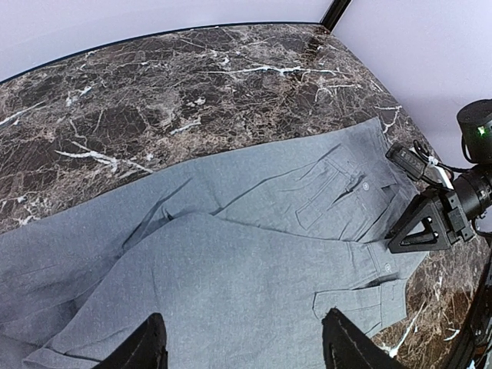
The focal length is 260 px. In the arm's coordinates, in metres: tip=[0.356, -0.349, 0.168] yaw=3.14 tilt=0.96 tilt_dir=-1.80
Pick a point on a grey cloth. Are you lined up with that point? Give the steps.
Grey cloth: at (241, 244)
Where the gripper would land if lowered straight down: (197, 321)
Offset right in the image ≈ 0.041 m
Offset up in the image ≈ 0.075 m
Image right, in the arm's axes = (cos(yaw), sin(yaw)) = (cos(3.14), sin(3.14)) = (-1.000, 0.002)
Image up, in the arm's axes = (-sin(yaw), cos(yaw)) = (-0.002, -1.000)
Move = offset right · image right + offset up · image up = 0.041 · (-1.000, 0.002) + 0.075 · (-0.002, -1.000) = (-0.041, -0.075) m
New position = tip + move = (0.356, -0.349) + (-0.041, -0.075) = (0.315, -0.424) m
Distance to move = √((-0.041)² + (-0.075)²) = 0.085 m
Lined up (within 0.02 m)? 0.085 ≥ 0.02, so no
